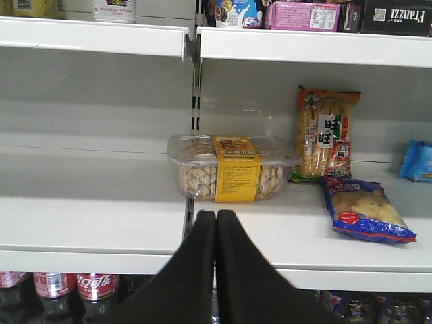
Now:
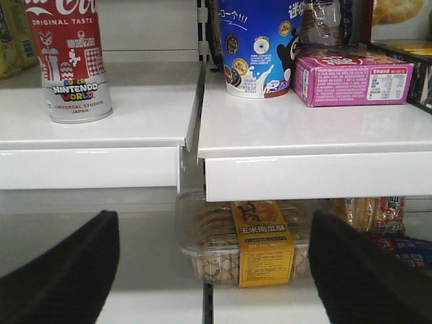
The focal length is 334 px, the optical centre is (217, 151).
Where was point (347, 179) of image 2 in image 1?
[287, 50]
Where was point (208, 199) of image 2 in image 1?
[201, 55]
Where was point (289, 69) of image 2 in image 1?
[261, 12]
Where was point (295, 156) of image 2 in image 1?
[256, 33]
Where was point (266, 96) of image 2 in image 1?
[244, 28]
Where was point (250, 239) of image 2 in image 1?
[227, 156]
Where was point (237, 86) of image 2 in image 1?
[224, 20]
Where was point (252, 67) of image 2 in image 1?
[235, 5]
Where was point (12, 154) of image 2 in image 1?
[74, 25]
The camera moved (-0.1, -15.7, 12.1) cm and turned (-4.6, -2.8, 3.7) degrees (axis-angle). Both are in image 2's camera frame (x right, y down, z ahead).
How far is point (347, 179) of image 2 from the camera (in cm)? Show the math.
Same point in image 1: (287, 50)
Lens distortion: small
Corrected for the turn = (287, 50) rotated by (4.6, 2.8, -3.7) degrees = (299, 14)
Shift in y = 14 - 179 = -165 px
Pixels from centre = 14 - 151 = -137 px
Depth = (focal length * move down - pixels from centre * move ahead) / shift = (334 * (-15.7) - (-137) * 12.1) / (-165) = (-5243.8 - (-1657.7)) / (-165) = -3586.1 / (-165) = 21.7 cm
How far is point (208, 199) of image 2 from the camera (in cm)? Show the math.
Same point in image 1: (201, 55)
Lens distortion: small
Corrected for the turn = (201, 55) rotated by (4.6, 2.8, -3.7) degrees = (210, 26)
Shift in y = 26 - 199 = -173 px
Pixels from centre = 26 - 151 = -125 px
Depth = (focal length * move down - pixels from centre * move ahead) / shift = (334 * (-15.7) - (-125) * 12.1) / (-173) = (-5243.8 - (-1512.5)) / (-173) = -3731.3 / (-173) = 21.6 cm
